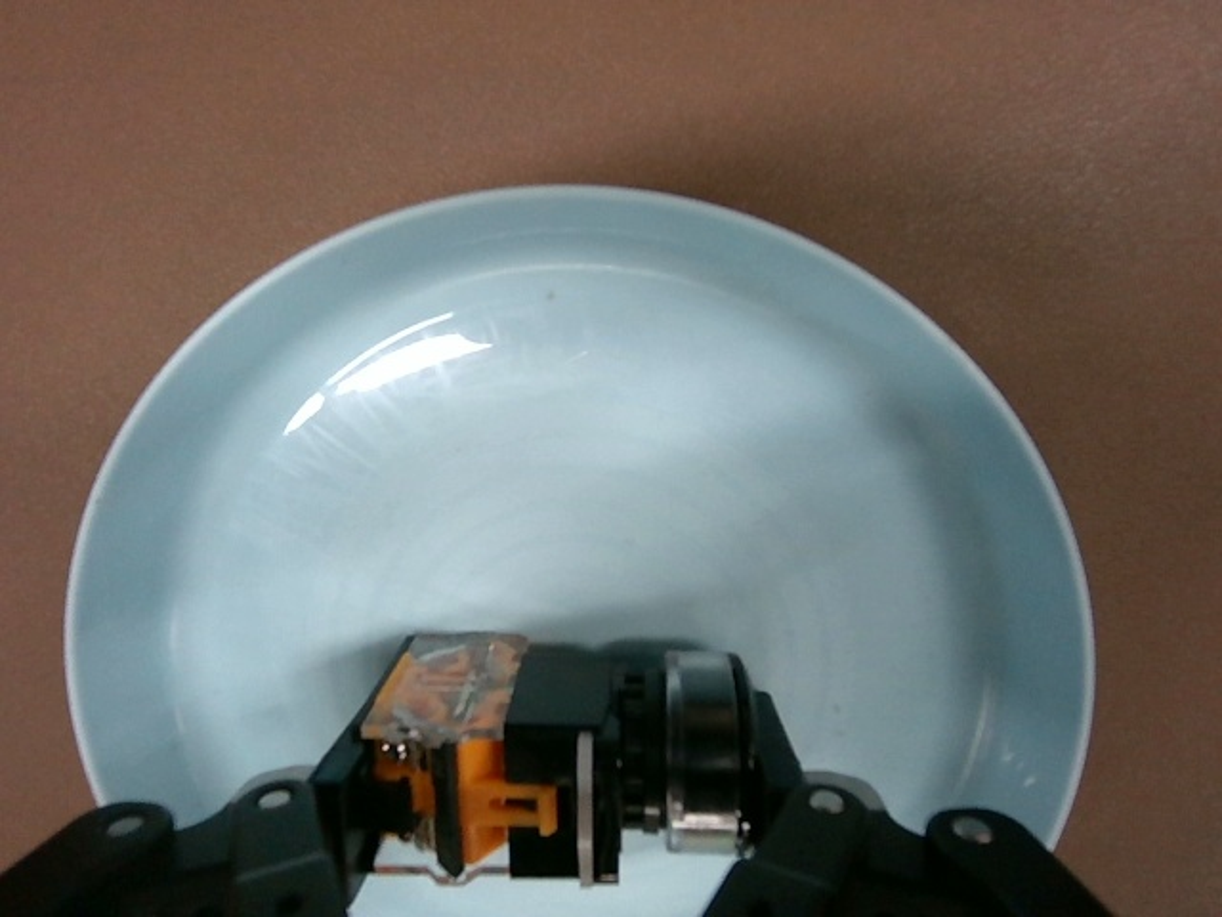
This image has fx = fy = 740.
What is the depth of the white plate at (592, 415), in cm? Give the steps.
Real size ≈ 16.6 cm
Opposite edges: (92, 495), (1065, 521)
Size in the image = √((1065 - 92)² + (521 - 495)²) = 973 px
Distance from the camera = focal length × real size / size in the image = 740 × 16.6 / 973 = 12.6 cm
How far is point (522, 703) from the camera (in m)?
0.120
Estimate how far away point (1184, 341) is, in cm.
13.4
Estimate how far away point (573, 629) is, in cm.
14.4
